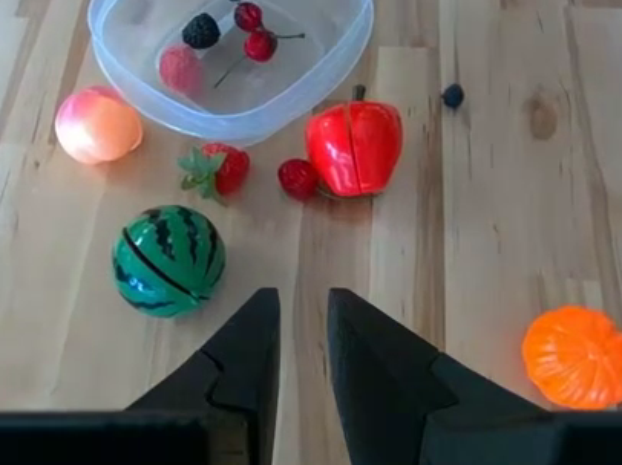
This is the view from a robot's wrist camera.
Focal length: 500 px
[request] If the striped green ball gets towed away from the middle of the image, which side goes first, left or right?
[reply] left
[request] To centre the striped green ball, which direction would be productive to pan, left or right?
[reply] left
